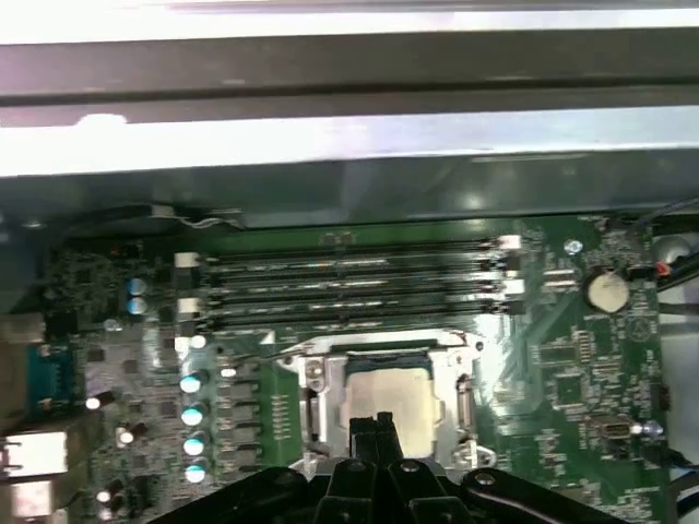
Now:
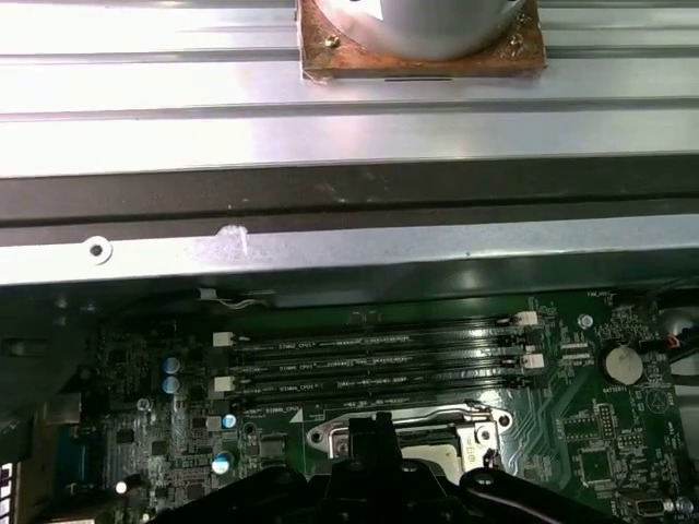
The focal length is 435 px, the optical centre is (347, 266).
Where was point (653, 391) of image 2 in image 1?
[636, 319]
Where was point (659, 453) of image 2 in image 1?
[634, 379]
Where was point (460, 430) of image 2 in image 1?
[433, 354]
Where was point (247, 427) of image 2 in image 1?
[217, 348]
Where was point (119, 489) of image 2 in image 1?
[91, 405]
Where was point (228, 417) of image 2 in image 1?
[197, 338]
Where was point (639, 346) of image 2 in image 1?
[627, 273]
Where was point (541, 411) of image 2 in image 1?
[517, 336]
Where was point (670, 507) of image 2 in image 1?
[637, 430]
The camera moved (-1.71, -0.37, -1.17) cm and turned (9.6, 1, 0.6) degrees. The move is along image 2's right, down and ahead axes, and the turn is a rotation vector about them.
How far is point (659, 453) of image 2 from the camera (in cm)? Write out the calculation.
Same point in image 1: (634, 379)
Lens distortion: small
Without the rotation = (634, 379) rotated by (-9.6, -1, -0.6) degrees = (641, 456)
Parallax in x = 641 - 659 = -18 px
Pixels from centre = 641 - 347 = 294 px
Depth = (focal length * move right - pixels from centre * move ahead) / parallax = (435 * (-1.71) - 294 * (-1.17)) / (-18) = (-743.85 - (-343.98)) / (-18) = -399.87 / (-18) = 22.2 cm
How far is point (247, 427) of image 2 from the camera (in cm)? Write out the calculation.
Same point in image 1: (217, 348)
Lens distortion: small
Without the rotation = (217, 348) rotated by (-9.6, -1, -0.6) degrees = (204, 429)
Parallax in x = 204 - 247 = -43 px
Pixels from centre = 204 - 347 = -143 px
Depth = (focal length * move right - pixels from centre * move ahead) / parallax = (435 * (-1.71) - (-143) * (-1.17)) / (-43) = (-743.85 - 167.31) / (-43) = -911.16 / (-43) = 21.2 cm
